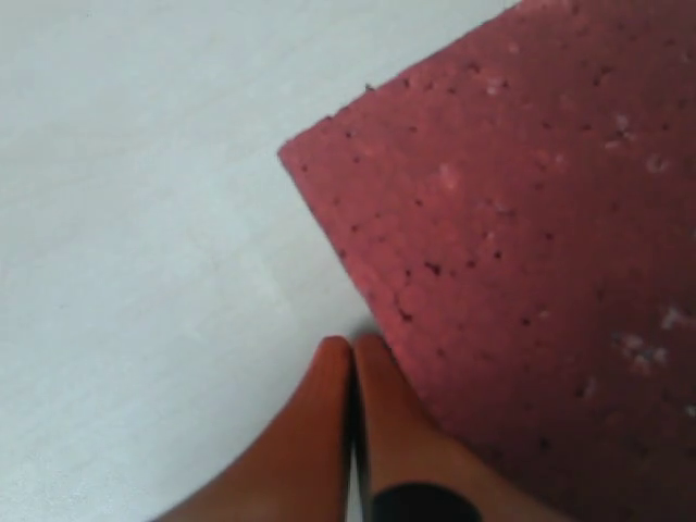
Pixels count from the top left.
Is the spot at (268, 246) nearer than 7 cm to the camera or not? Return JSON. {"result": false}
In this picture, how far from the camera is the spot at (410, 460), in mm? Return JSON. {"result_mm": 71}
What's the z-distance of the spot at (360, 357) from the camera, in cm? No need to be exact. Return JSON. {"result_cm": 10}
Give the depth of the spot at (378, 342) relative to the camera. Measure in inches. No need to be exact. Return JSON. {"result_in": 4}
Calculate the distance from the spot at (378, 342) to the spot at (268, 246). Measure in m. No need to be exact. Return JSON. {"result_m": 0.04}
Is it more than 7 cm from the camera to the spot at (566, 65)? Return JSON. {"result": true}
